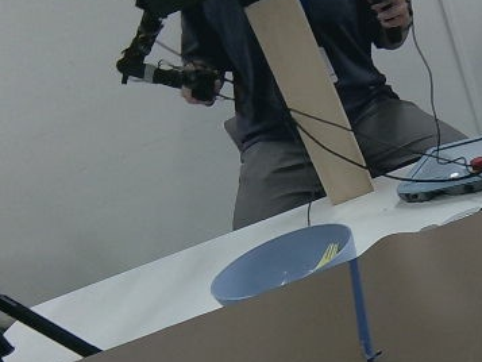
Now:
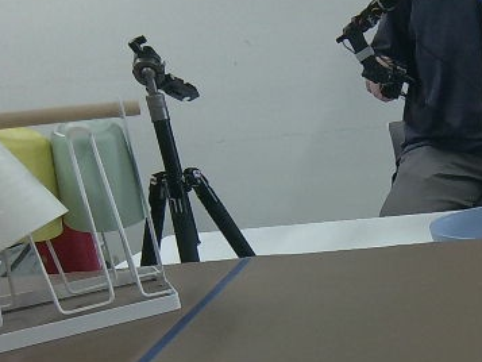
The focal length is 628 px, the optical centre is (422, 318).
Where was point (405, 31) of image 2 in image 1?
[206, 27]
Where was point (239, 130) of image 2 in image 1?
[97, 152]
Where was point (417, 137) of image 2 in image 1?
[251, 132]
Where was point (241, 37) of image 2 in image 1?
[63, 58]
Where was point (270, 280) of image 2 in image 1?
out of view
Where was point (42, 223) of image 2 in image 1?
out of view
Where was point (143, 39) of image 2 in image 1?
out of view
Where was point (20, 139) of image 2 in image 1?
out of view
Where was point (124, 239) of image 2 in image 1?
out of view
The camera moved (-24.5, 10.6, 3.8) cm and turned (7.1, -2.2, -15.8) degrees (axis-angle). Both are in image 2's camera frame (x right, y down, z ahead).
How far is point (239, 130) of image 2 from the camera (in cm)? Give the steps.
Same point in image 1: (97, 152)
Lens distortion: small
Without the rotation = (97, 152) rotated by (-7.1, 2.2, 15.8) degrees = (180, 160)
Shift in x = 180 - 239 = -59 px
Pixels from centre = 180 - 422 = -242 px
Depth = (focal length * move right - pixels from centre * move ahead) / shift = (628 * (-24.5) - (-242) * 3.8) / (-59) = (-15386 - (-919.6)) / (-59) = -14466.4 / (-59) = 245.2 cm
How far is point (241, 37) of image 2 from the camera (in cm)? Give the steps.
Same point in image 1: (63, 58)
Lens distortion: small
Without the rotation = (63, 58) rotated by (-7.1, 2.2, 15.8) degrees = (178, 71)
Shift in x = 178 - 241 = -63 px
Pixels from centre = 178 - 422 = -244 px
Depth = (focal length * move right - pixels from centre * move ahead) / shift = (628 * (-24.5) - (-244) * 3.8) / (-63) = (-15386 - (-927.2)) / (-63) = -14458.8 / (-63) = 229.5 cm
